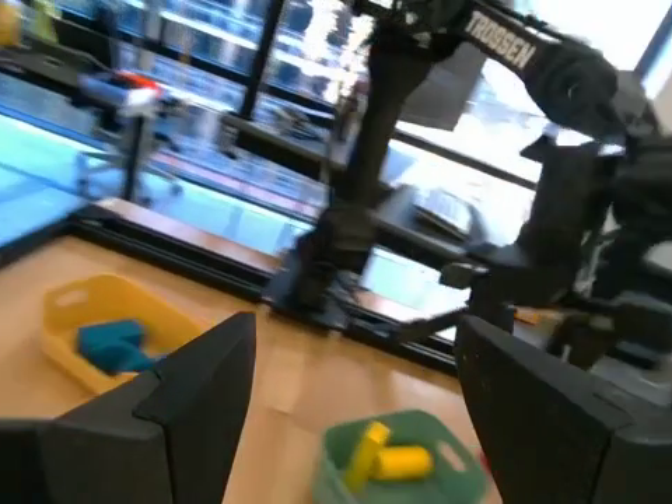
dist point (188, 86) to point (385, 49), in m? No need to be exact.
3.0 metres
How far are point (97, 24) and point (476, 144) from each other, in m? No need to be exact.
2.4 metres
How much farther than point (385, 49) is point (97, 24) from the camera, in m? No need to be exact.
1.7 metres
